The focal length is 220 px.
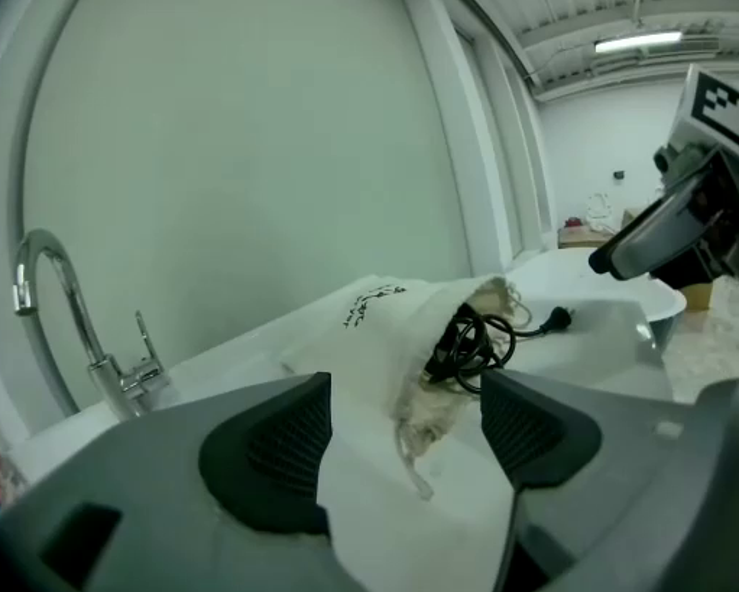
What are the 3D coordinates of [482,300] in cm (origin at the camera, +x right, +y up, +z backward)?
(12.9, -0.7, -23.1)

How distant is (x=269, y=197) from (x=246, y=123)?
205 mm

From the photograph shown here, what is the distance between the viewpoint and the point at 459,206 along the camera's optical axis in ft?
3.347

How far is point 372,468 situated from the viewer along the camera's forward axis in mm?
138

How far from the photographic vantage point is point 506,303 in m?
0.236

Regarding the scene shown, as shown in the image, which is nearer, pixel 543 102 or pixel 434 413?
pixel 434 413

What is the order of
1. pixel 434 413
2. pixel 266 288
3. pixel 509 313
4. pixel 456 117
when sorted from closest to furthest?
pixel 434 413
pixel 509 313
pixel 266 288
pixel 456 117

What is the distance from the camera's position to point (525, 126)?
1.623 meters

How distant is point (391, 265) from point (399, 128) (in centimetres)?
57.5

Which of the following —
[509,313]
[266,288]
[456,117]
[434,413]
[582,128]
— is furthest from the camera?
[582,128]

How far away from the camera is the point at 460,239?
3.394 ft

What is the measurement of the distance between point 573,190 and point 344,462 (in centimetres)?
421.9

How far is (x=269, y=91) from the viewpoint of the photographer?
43.2 centimetres

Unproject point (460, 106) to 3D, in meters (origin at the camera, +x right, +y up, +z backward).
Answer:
(0.442, 0.985, -0.817)

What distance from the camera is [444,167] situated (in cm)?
92.8

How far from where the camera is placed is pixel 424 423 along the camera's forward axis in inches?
6.13

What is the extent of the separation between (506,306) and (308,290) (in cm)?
47.8

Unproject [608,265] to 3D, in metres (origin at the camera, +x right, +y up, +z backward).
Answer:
(0.228, 0.023, -0.134)

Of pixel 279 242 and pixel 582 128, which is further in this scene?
pixel 582 128

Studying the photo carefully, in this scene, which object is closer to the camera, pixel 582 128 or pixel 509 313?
pixel 509 313

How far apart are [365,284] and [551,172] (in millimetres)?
3953

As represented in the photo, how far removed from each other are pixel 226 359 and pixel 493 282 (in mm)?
407

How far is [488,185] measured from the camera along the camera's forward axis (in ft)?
2.968
